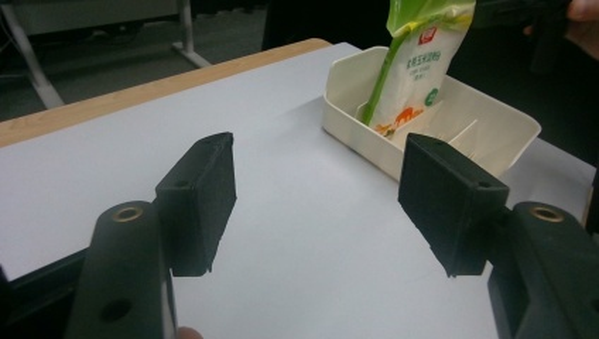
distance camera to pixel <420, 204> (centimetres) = 9.6
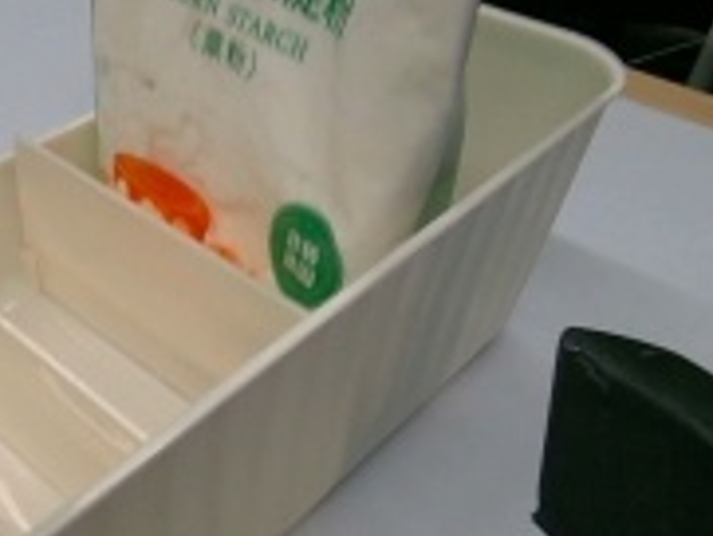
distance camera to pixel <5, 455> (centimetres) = 22.4
